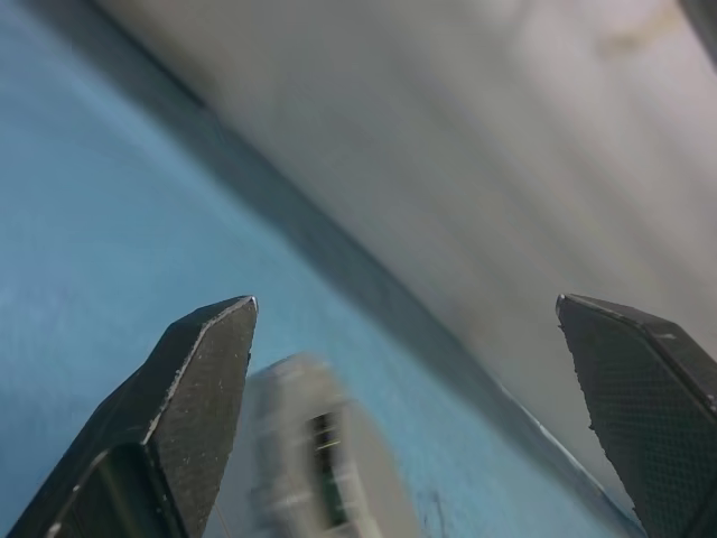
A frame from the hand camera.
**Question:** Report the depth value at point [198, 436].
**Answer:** 7.2 centimetres

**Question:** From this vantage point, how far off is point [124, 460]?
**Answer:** 5.7 centimetres

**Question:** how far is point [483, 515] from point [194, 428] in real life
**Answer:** 35.5 centimetres

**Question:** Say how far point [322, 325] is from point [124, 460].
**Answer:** 32.2 centimetres

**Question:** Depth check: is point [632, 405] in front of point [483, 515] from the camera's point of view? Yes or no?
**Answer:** yes

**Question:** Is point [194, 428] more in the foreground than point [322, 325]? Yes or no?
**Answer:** yes

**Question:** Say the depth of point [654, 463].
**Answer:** 7.1 centimetres

